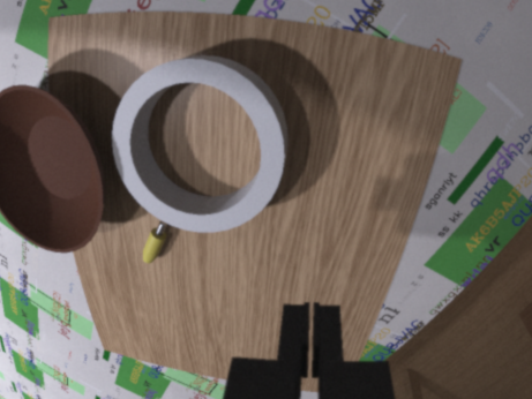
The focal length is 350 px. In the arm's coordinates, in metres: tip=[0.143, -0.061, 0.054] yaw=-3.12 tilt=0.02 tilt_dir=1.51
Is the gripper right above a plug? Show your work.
Plug: at (155, 242)
Spot straight below the gripper: (314, 179)
Offset right in the picture ≈ -0.108 m
Offset up in the picture ≈ -0.044 m
Picture right, in the arm's axes = (cos(yaw), sin(yaw)) = (cos(-3.12), sin(-3.12)) = (-1.000, -0.022)
Picture up, in the arm's axes = (-sin(yaw), cos(yaw)) = (0.022, -1.000)
Move = offset right * picture right + offset up * picture up = -0.108 * (-1.000, -0.022) + (-0.044) * (0.022, -1.000) = (0.107, 0.046) m
Goal = tip + move = (0.143, -0.061) + (0.107, 0.046) = (0.250, -0.015) m
Distance to move = sqrt(0.107^2 + 0.046^2) = 0.116 m
Lined up (within 0.02 m)? 0.116 >= 0.02, so no
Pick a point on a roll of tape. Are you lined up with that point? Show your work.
Roll of tape: at (160, 187)
Spot straight below the gripper: (314, 179)
Offset right in the picture ≈ -0.094 m
Offset up in the picture ≈ -0.001 m
Picture right, in the arm's axes = (cos(yaw), sin(yaw)) = (cos(-3.12), sin(-3.12)) = (-1.000, -0.022)
Picture up, in the arm's axes = (-sin(yaw), cos(yaw)) = (0.022, -1.000)
Move = offset right * picture right + offset up * picture up = -0.094 * (-1.000, -0.022) + (-0.001) * (0.022, -1.000) = (0.094, 0.003) m
Goal = tip + move = (0.143, -0.061) + (0.094, 0.003) = (0.237, -0.058) m
Distance to move = sqrt(0.094^2 + 0.003^2) = 0.094 m
Lined up (within 0.02 m)? 0.094 >= 0.02, so no
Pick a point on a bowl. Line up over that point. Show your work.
Bowl: at (42, 168)
Spot straight below the gripper: (314, 179)
Offset right in the picture ≈ -0.202 m
Offset up in the picture ≈ 0.009 m
Picture right, in the arm's axes = (cos(yaw), sin(yaw)) = (cos(-3.12), sin(-3.12)) = (-1.000, -0.022)
Picture up, in the arm's axes = (-sin(yaw), cos(yaw)) = (0.022, -1.000)
Move = offset right * picture right + offset up * picture up = -0.202 * (-1.000, -0.022) + 0.009 * (0.022, -1.000) = (0.202, -0.005) m
Goal = tip + move = (0.143, -0.061) + (0.202, -0.005) = (0.345, -0.066) m
Distance to move = sqrt(0.202^2 + (-0.005)^2) = 0.202 m
Lined up already (within 0.02 m)? 0.202 >= 0.02, so no
